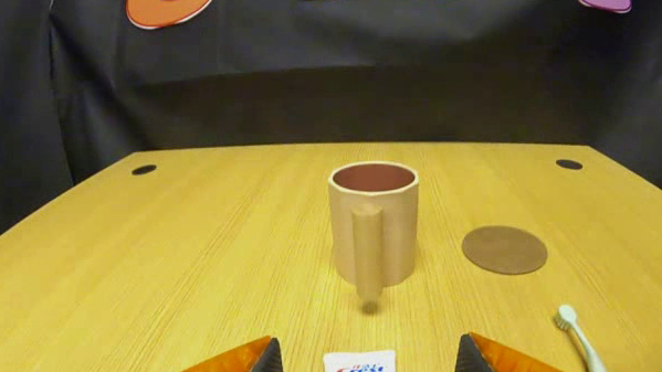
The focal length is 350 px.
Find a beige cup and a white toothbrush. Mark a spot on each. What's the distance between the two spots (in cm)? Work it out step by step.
Beige cup: pixel (358, 213), depth ~ 23.8 cm
White toothbrush: pixel (565, 318), depth ~ 23.1 cm
Difference across the image ~ 18.4 cm
Depth difference = 23.8 - 23.1 = 0.7 cm
Straight-line distance = sqrt(difference across the image**2 + depth difference**2) = sqrt(18.4**2 + 0.7**2) = 18.4 cm
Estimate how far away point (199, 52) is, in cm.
59.7
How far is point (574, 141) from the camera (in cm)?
69.3
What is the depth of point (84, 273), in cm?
28.5
